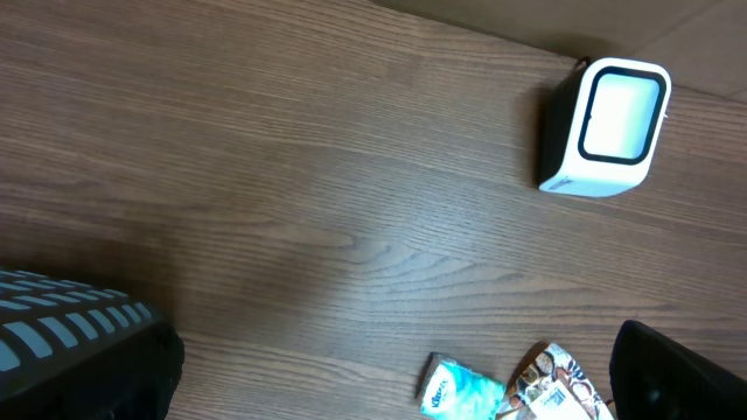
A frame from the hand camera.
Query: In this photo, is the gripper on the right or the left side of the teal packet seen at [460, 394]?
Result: left
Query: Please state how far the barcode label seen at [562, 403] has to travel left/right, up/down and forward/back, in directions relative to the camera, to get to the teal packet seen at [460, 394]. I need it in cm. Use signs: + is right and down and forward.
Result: [-10.2, -1.3, -1.0]
